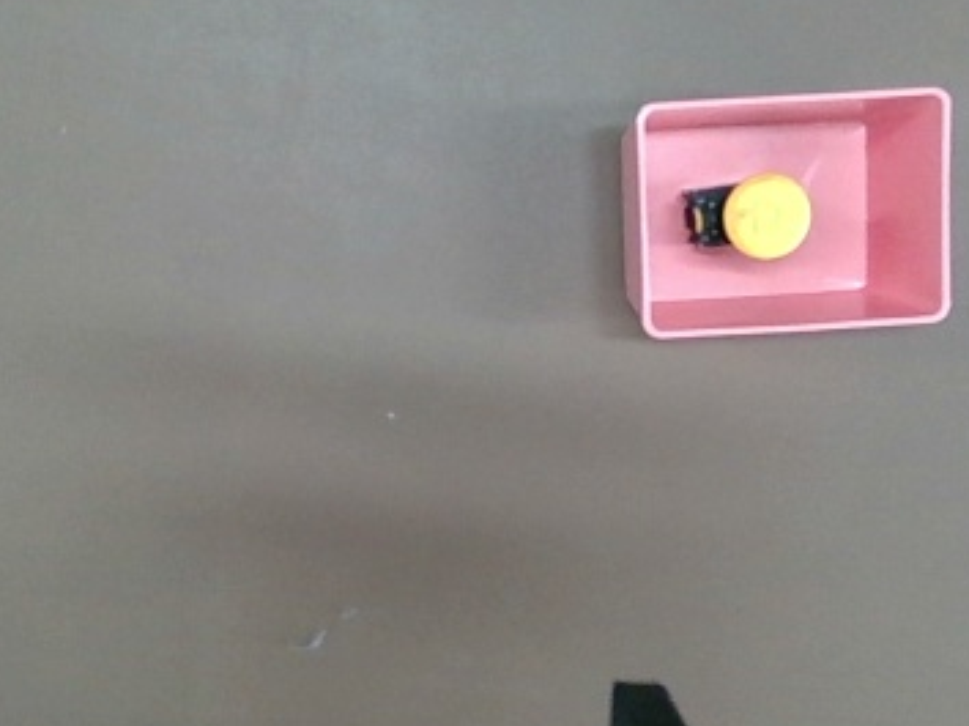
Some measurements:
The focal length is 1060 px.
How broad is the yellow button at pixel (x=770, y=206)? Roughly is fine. I'd put it at 4 centimetres.
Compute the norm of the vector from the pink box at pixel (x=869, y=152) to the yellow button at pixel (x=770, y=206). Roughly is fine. It's about 12 centimetres.
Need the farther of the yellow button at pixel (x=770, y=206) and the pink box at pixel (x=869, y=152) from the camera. The pink box, I'd say.
